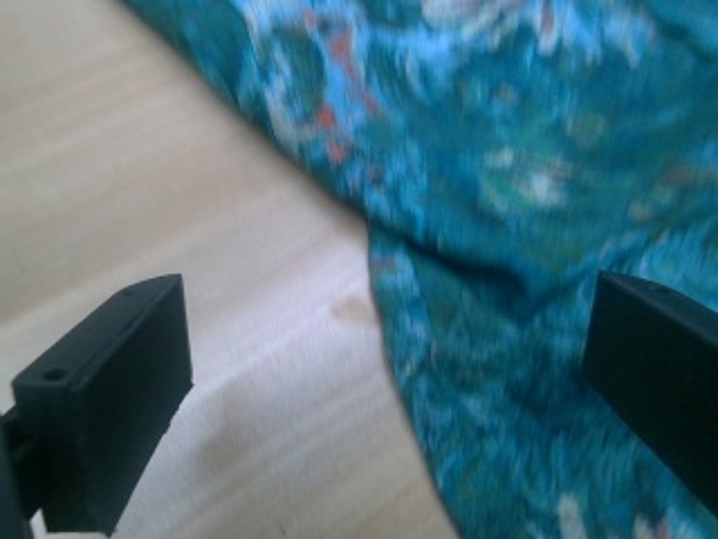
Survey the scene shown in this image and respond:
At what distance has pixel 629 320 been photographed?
88 millimetres

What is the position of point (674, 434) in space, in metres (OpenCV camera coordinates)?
(0.050, 0.026, 0.079)

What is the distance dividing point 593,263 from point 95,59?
18.5 cm

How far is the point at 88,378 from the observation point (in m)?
0.062

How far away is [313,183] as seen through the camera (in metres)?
0.161

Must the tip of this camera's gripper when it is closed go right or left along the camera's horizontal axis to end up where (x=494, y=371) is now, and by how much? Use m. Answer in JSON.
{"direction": "right", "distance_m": 0.034}

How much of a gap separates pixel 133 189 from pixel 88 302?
39 millimetres

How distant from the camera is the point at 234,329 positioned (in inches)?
5.40

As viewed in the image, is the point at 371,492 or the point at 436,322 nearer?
the point at 371,492

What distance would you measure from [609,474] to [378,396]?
62 millimetres

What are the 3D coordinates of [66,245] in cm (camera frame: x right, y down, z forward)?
(-8.8, -0.7, 14.1)

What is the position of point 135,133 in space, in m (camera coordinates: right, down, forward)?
(-0.076, -0.046, 0.162)

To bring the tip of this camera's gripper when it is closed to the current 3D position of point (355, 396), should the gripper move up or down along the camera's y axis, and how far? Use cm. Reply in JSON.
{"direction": "down", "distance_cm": 2.7}

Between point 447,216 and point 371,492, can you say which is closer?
point 371,492

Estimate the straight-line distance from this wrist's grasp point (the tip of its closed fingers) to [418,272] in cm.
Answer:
4.0

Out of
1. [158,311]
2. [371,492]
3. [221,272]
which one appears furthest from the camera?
[221,272]

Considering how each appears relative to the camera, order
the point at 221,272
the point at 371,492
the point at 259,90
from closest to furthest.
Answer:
the point at 371,492 → the point at 221,272 → the point at 259,90

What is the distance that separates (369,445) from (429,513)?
0.022 meters

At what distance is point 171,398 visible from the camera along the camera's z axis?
0.287 feet

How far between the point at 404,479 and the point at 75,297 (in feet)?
0.342

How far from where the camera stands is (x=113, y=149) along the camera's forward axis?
0.158 metres

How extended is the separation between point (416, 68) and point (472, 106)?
2.6cm

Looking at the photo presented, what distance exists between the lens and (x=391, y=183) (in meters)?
0.161

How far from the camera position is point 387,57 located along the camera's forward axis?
185mm

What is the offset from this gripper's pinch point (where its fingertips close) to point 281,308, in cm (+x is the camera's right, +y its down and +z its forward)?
(-2.7, 0.4, 2.8)

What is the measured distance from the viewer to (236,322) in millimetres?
138

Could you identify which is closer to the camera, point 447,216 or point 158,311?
point 158,311
